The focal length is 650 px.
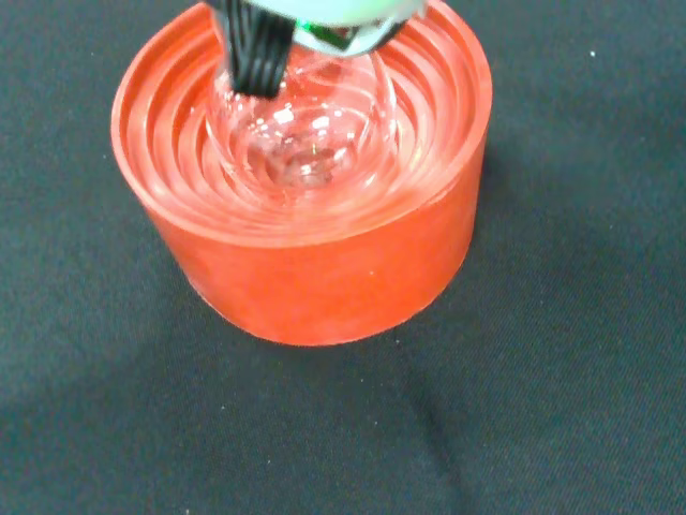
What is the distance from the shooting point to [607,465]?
6.17 inches

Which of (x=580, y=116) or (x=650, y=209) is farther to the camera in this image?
(x=580, y=116)

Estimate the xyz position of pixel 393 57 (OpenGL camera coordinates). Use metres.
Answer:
(0.013, 0.056, -0.182)

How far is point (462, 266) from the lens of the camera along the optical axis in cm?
18.9

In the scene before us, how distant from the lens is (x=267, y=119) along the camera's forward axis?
0.163m

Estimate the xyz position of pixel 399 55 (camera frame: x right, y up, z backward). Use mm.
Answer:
(15, 56, -180)

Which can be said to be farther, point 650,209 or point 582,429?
point 650,209

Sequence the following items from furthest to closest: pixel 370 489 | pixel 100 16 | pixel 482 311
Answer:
pixel 100 16, pixel 482 311, pixel 370 489

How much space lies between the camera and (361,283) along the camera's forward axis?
156 millimetres

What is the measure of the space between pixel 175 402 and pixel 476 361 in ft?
0.265

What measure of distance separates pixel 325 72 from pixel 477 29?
0.107 meters

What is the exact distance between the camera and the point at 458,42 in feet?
0.555

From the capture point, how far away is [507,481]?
0.514 feet

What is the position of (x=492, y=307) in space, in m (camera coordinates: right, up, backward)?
(0.041, -0.014, -0.181)

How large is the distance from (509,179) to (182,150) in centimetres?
9.9

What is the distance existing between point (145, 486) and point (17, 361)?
55 mm

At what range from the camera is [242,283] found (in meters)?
0.156

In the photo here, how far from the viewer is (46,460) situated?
0.170 m

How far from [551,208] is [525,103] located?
4.4cm

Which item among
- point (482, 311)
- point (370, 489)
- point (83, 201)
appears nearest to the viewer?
point (370, 489)

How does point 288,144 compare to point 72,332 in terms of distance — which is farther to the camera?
point 72,332

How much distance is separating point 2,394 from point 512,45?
200 millimetres

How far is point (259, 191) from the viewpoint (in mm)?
170
